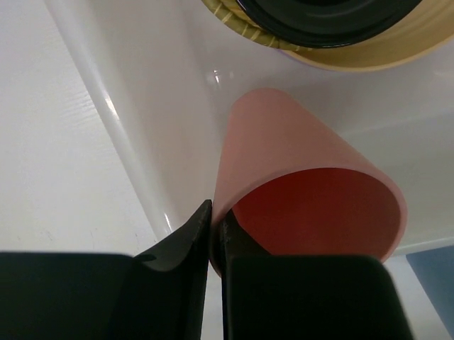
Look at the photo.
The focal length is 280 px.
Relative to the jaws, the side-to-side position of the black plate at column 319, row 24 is 6.7 cm right.
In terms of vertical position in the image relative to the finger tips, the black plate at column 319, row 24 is further up.
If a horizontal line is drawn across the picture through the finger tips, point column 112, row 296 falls below it.
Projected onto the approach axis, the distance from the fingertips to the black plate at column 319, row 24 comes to 11.3 cm.
